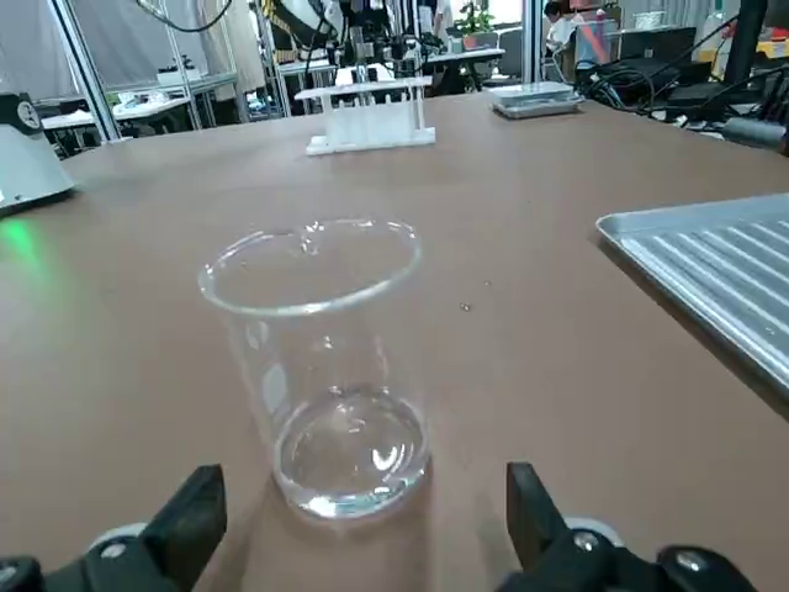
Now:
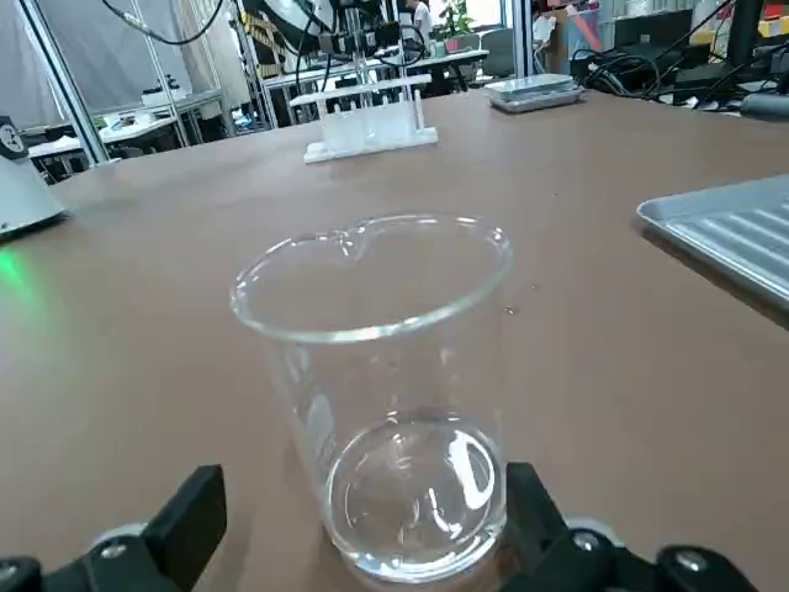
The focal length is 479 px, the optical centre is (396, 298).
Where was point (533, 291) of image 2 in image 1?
[489, 291]
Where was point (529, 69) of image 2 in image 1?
[536, 75]
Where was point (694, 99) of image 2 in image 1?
[684, 117]
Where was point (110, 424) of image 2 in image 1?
[104, 383]
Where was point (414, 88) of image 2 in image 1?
[416, 89]
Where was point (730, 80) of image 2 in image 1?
[720, 101]
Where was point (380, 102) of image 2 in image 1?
[383, 101]
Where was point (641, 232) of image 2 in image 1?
[598, 244]
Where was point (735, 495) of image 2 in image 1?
[610, 467]
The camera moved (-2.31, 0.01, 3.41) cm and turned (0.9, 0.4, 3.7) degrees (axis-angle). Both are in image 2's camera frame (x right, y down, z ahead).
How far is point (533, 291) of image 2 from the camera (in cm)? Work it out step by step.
In image 1: (489, 291)
Lens distortion: small
With the camera's turn undone = (489, 291) rotated by (-0.9, -0.4, -3.7) degrees = (485, 293)
Parallax in x = 485 - 533 = -48 px
Pixels from centre = 485 - 396 = 89 px
Depth = (focal length * move right - pixels from centre * move ahead) / parallax = (479 * (-2.31) - 89 * 3.41) / (-48) = (-1106.49 - 303.49) / (-48) = -1409.98 / (-48) = 29.4 cm
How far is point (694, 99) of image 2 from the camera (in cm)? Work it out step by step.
In image 1: (684, 117)
Lens distortion: small
With the camera's turn undone = (684, 117) rotated by (-0.9, -0.4, -3.7) degrees = (666, 108)
Parallax in x = 666 - 694 = -28 px
Pixels from centre = 666 - 396 = 270 px
Depth = (focal length * move right - pixels from centre * move ahead) / parallax = (479 * (-2.31) - 270 * 3.41) / (-28) = (-1106.49 - 920.7) / (-28) = -2027.19 / (-28) = 72.4 cm
